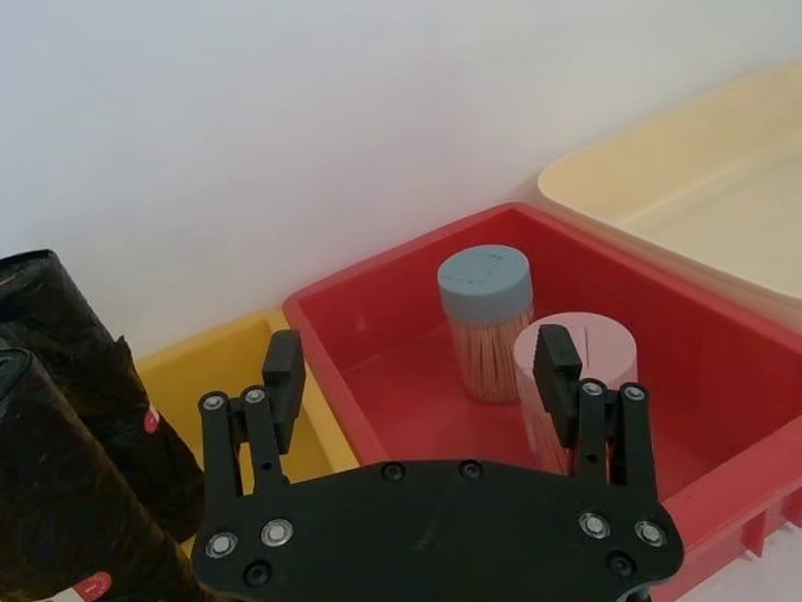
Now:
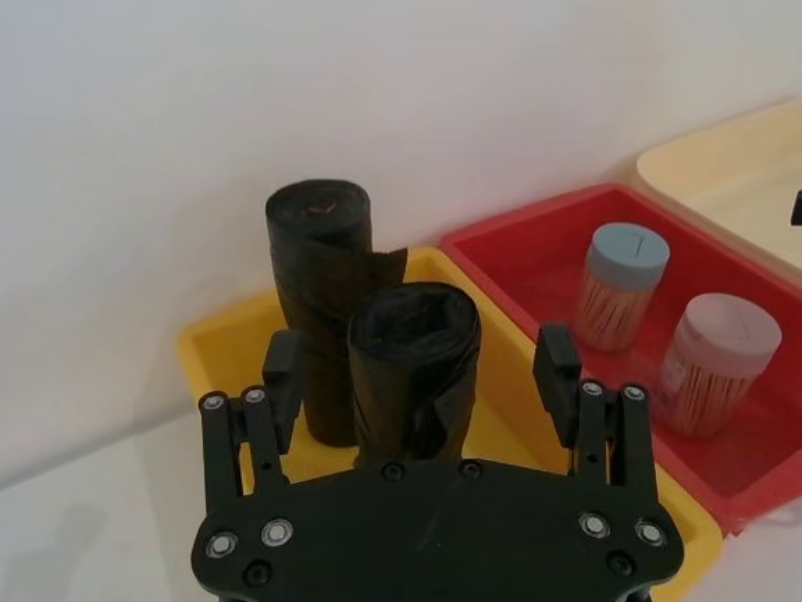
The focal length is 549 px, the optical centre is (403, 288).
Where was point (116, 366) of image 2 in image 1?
out of view
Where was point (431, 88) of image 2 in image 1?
[214, 139]
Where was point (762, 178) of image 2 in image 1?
[743, 169]
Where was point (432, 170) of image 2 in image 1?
[253, 225]
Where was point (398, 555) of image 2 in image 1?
on the gripper
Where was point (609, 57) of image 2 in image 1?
[452, 69]
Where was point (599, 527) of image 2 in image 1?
on the gripper
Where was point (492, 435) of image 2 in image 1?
hidden
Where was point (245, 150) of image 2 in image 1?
[2, 238]
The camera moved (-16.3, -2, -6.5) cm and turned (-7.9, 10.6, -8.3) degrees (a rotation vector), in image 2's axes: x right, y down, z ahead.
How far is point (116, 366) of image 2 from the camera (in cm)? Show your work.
Same point in image 1: out of view, so can't triangulate
Depth by eye ≈ 32.7 cm
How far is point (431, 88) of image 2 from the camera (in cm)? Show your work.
Same point in image 1: (214, 139)
Lens distortion: small
Without the rotation = (214, 139) rotated by (7.9, -10.6, 8.3) degrees = (111, -1)
Parallax in x = 111 - 431 = -320 px
Pixels from centre = 111 - 403 = -292 px
Depth = (focal length · move right - pixels from centre · move ahead) / parallax = (549 · (-16.3) - (-292) · (-6.5)) / (-320) = (-8948.7 - 1898) / (-320) = -10846.7 / (-320) = 33.9 cm
